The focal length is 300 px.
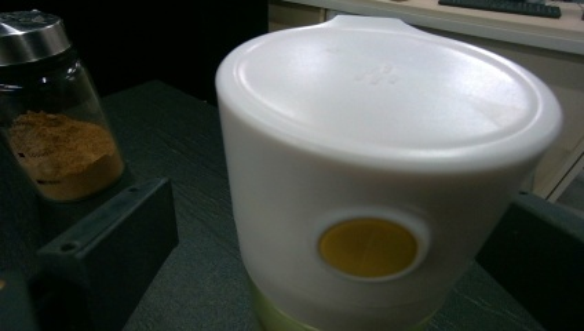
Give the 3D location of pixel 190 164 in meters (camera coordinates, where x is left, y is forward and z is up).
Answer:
(0.159, 0.472, 0.001)

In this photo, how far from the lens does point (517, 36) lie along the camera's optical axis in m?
1.06

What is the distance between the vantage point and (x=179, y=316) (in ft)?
0.97

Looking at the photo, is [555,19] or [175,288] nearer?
[175,288]

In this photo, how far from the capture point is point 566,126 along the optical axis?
3.651ft

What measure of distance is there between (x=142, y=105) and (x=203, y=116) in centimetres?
13.5

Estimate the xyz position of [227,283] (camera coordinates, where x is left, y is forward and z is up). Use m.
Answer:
(0.069, 0.327, -0.129)

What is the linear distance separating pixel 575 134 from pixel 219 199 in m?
1.35

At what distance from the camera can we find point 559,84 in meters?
1.08

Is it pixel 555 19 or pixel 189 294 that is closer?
pixel 189 294

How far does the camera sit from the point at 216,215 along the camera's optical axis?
1.306ft

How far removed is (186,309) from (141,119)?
39.1 cm

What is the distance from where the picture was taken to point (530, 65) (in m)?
1.10

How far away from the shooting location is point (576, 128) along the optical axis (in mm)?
1097

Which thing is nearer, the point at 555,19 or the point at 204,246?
the point at 204,246

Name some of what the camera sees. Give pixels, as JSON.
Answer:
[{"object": "round yellow window", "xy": [369, 247]}, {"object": "container", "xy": [384, 138]}]

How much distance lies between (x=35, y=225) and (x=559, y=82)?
1520 millimetres

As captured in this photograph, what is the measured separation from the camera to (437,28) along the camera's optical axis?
1.20 meters
